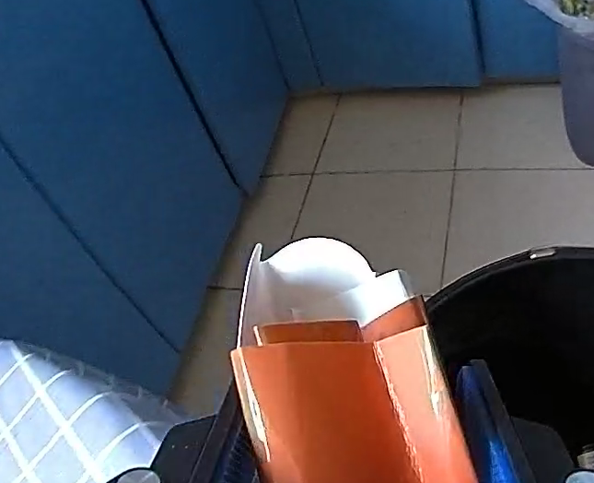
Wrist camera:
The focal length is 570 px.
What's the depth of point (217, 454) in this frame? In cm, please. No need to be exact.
9 cm

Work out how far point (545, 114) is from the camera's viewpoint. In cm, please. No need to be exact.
112 cm

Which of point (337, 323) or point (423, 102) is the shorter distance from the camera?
point (337, 323)

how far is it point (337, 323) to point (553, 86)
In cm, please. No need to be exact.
126 cm

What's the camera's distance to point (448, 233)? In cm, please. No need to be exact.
100 cm

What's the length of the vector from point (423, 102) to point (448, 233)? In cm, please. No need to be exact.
40 cm

